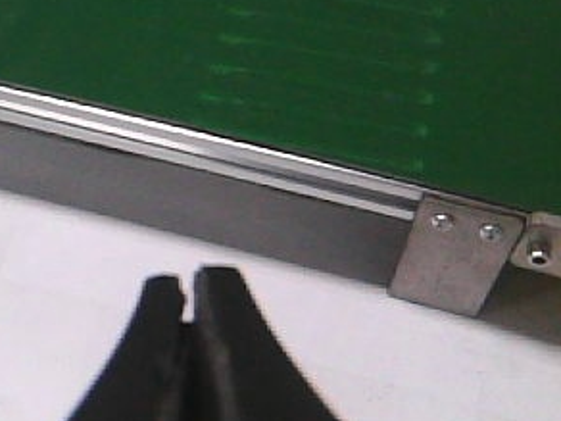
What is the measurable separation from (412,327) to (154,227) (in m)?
0.105

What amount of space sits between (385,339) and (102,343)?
0.104 metres

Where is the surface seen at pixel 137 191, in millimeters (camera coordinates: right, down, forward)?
(-56, -7, 369)

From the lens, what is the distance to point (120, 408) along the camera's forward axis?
84 millimetres

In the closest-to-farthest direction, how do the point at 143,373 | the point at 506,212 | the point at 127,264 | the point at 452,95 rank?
1. the point at 143,373
2. the point at 506,212
3. the point at 452,95
4. the point at 127,264

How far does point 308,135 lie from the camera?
325 mm

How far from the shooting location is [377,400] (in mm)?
353

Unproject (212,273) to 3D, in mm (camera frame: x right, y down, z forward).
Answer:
(-8, 7, 112)

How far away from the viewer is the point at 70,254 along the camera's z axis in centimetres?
37.1

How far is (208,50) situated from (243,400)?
267 millimetres

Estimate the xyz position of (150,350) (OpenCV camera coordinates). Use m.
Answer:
(-0.013, 0.013, 0.093)

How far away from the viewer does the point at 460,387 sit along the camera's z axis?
14.12 inches

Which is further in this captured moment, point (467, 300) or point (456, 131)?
point (467, 300)

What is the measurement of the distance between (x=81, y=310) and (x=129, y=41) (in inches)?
4.06

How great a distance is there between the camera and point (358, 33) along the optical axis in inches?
13.85

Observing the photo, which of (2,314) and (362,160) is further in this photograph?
(2,314)

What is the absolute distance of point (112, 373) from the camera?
89 mm

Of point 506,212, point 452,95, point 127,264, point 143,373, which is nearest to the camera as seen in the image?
point 143,373

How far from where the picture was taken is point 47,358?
34.8 cm

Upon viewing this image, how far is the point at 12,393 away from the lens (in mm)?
341

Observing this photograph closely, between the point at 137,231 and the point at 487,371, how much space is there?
0.460 feet

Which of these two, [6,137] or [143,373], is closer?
[143,373]

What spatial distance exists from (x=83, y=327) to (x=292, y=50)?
0.129 m
